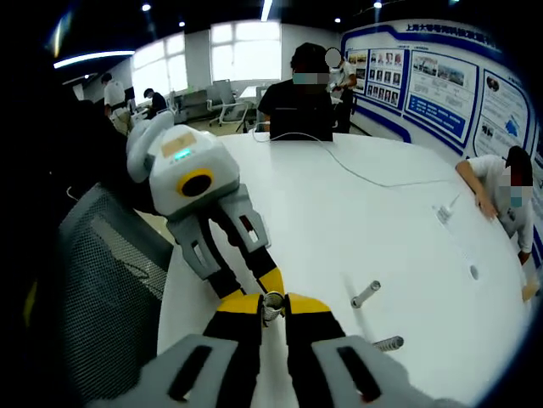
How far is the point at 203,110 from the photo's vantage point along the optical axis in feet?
11.564

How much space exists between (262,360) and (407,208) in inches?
16.11

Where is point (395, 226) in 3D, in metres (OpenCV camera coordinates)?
(0.239, 0.033, 0.294)

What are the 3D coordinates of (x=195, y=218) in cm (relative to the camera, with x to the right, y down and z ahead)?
(-6.8, 0.7, 14.3)

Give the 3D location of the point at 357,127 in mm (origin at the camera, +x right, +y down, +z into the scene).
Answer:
(1818, -1807, 3322)

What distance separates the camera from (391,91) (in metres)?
1.978

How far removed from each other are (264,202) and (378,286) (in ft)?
0.812

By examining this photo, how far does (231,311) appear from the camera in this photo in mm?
77

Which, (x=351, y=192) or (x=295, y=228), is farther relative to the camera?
(x=351, y=192)

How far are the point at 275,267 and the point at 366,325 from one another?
14.9cm

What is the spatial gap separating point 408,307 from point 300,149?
1.642 feet

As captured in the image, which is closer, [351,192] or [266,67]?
[351,192]

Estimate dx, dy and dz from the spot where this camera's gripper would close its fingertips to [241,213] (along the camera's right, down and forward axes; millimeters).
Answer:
(-34, -58, 31)

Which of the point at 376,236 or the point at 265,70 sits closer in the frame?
the point at 376,236

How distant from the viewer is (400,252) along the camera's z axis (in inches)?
9.76

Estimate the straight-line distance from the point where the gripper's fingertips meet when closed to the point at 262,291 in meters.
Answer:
0.100

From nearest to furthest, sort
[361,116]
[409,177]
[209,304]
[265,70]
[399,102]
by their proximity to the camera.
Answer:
1. [209,304]
2. [409,177]
3. [399,102]
4. [361,116]
5. [265,70]

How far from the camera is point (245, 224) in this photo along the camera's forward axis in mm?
157

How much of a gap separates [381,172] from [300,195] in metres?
0.278

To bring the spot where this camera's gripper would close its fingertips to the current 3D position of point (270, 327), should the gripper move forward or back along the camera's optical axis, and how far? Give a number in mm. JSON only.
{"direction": "forward", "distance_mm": 52}

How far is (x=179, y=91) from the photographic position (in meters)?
3.140

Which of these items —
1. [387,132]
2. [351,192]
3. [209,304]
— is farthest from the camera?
[387,132]

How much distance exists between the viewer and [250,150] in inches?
20.57

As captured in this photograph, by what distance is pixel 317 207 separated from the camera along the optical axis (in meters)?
0.332

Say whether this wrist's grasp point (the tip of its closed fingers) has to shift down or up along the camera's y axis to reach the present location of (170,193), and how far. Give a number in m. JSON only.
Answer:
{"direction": "up", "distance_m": 0.073}

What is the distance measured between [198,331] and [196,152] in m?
0.200

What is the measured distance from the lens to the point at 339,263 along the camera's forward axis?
24.2 cm
